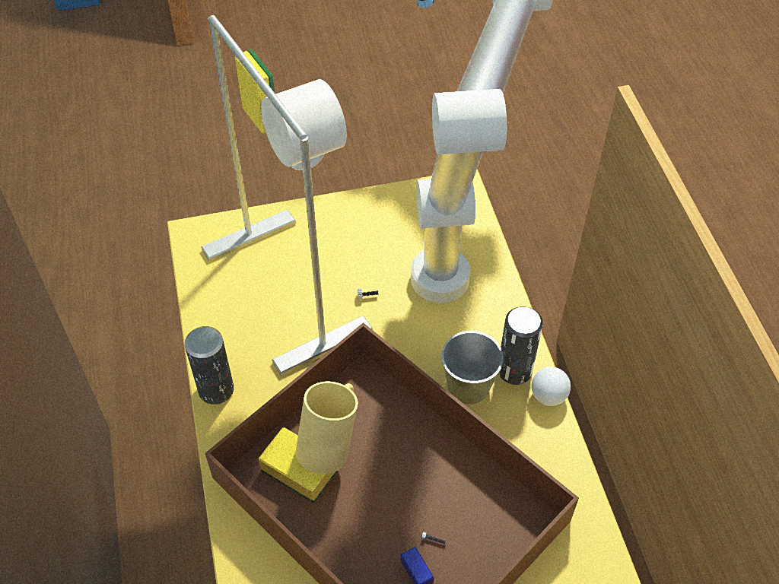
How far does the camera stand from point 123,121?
2.755m

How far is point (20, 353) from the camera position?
1.499m

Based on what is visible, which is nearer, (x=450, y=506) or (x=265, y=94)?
(x=265, y=94)

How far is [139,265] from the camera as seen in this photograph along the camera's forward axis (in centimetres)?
245.5

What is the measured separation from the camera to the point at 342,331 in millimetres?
1548

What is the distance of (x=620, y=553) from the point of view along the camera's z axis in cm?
134.9

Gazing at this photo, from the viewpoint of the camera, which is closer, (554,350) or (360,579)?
(360,579)

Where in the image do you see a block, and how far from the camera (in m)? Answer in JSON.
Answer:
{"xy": [416, 567], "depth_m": 1.309}

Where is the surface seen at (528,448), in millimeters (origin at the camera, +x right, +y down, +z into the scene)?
(199, 224, 1442)

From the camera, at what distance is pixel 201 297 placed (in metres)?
1.601

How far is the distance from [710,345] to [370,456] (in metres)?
0.552

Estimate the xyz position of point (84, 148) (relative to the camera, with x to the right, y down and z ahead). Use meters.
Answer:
(-0.815, -0.383, 2.692)

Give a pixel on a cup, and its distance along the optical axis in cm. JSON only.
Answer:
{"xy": [471, 365], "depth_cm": 151.2}

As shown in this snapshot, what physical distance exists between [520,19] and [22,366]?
87.5 centimetres

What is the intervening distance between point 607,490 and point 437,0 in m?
1.653

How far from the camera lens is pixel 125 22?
300.6 centimetres

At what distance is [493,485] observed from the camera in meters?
1.404

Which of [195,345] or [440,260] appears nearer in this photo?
[195,345]

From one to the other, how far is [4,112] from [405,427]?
6.043 ft
